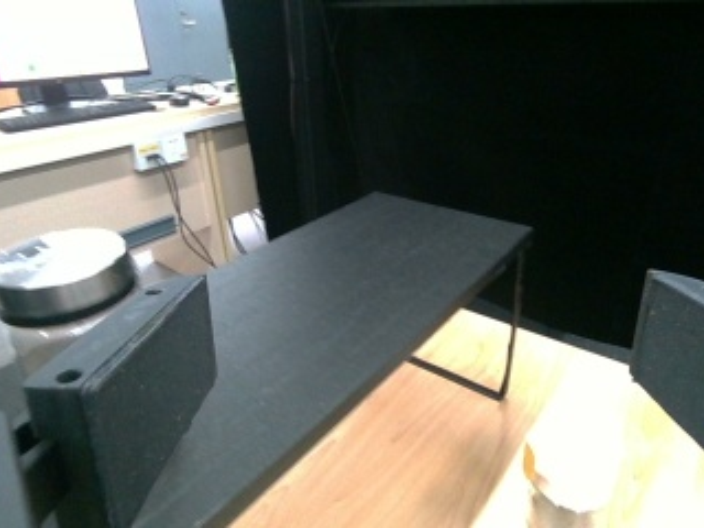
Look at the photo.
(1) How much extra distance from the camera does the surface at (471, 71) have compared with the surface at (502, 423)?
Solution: Roughly 2.1 ft
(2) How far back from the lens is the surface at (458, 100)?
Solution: Roughly 4.3 ft
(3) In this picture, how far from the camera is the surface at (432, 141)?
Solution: Roughly 4.6 ft
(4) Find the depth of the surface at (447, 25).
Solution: Roughly 4.1 ft
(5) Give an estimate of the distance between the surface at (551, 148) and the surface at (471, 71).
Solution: Roughly 1.0 ft
